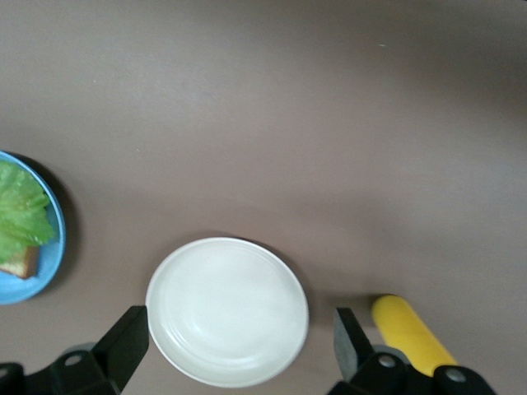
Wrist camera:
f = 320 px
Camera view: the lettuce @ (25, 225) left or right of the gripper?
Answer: left
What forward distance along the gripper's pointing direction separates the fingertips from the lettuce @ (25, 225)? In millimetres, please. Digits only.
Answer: 214
